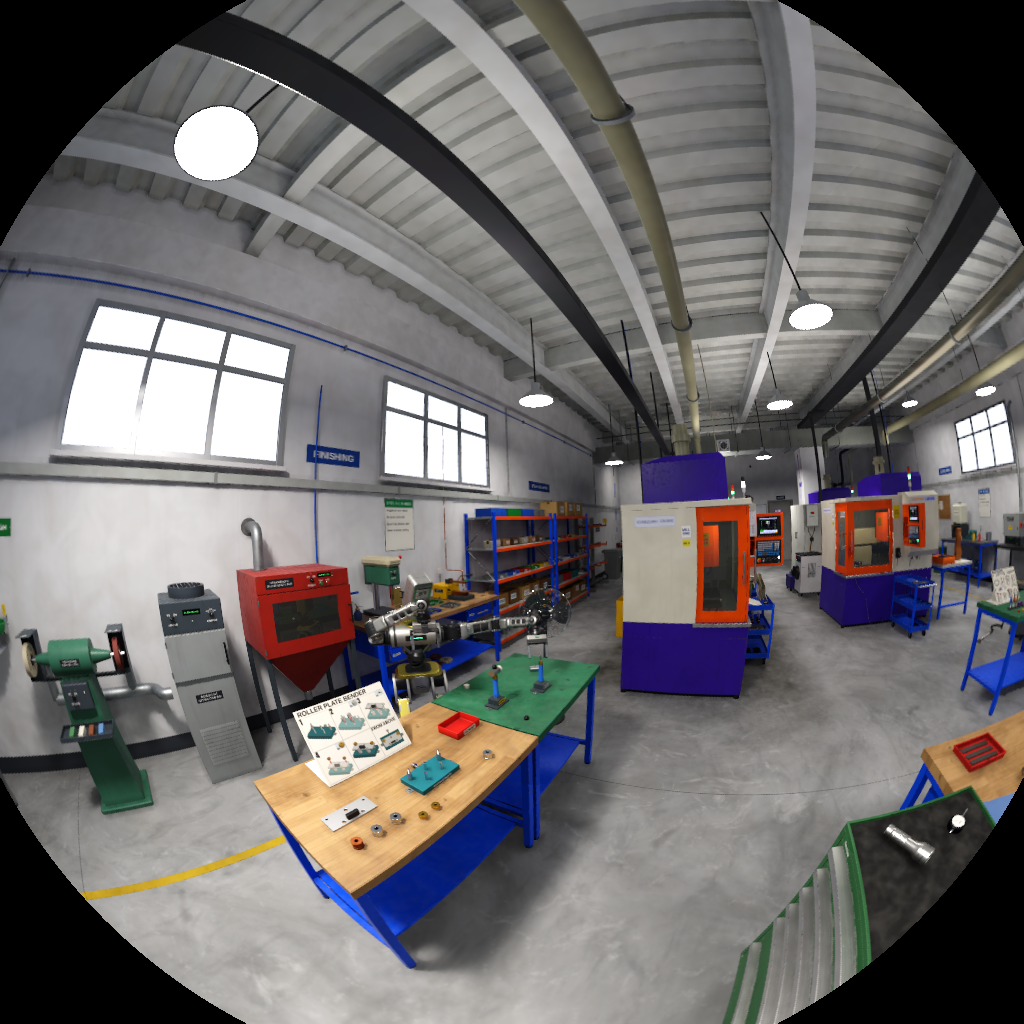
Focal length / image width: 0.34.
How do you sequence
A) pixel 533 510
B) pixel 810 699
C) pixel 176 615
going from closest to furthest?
1. pixel 176 615
2. pixel 810 699
3. pixel 533 510

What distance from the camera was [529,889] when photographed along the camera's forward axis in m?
0.916

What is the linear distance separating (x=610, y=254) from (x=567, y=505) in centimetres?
481.6

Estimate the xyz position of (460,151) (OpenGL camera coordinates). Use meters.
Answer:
(-0.406, 2.845, -1.657)

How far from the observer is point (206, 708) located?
1339mm

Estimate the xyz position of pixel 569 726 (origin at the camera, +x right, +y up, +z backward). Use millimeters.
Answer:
(478, -1782, -2484)

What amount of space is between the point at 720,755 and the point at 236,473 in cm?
423.6

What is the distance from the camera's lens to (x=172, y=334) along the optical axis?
1524 millimetres

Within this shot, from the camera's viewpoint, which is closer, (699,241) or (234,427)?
(234,427)

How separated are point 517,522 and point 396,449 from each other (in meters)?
2.800

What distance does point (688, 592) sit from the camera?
2.721m

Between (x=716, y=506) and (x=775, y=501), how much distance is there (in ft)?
33.434

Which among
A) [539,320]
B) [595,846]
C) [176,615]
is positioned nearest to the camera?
[595,846]

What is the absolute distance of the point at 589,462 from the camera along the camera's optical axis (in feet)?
31.766

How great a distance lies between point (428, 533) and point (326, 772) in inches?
132.40

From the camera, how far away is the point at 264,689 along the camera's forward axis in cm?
216.9

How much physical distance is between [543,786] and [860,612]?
194.58 inches

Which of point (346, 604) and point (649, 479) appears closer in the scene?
point (346, 604)

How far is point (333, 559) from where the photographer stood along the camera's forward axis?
2.981 metres

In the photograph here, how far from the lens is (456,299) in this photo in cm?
332.6

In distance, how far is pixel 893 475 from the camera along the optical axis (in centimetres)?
281.6

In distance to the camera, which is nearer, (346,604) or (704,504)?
(346,604)

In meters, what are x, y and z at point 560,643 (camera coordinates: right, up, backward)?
(0.682, -1.850, -4.623)
